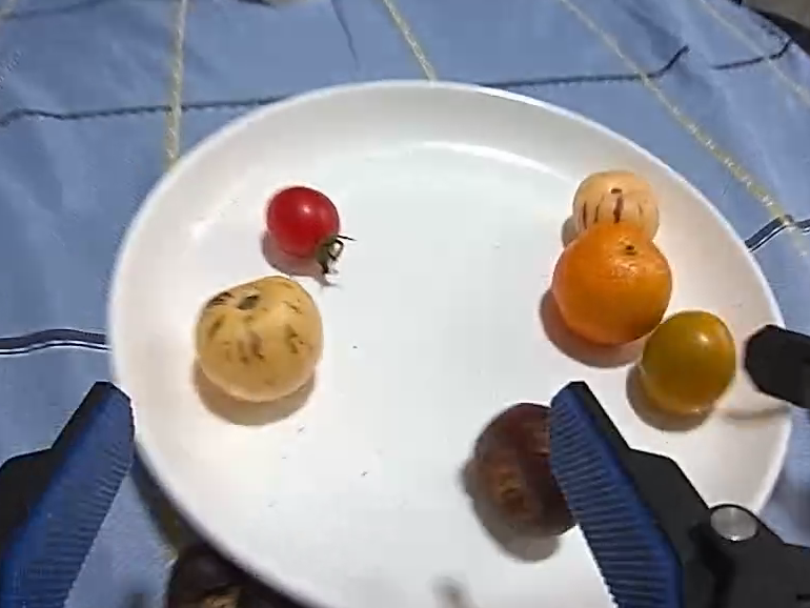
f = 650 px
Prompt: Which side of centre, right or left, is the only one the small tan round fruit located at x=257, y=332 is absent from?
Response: Right.

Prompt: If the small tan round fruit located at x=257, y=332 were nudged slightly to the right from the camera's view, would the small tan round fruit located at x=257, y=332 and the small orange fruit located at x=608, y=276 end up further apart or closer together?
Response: Closer together.

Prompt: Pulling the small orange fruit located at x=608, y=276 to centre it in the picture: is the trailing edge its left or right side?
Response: Right.

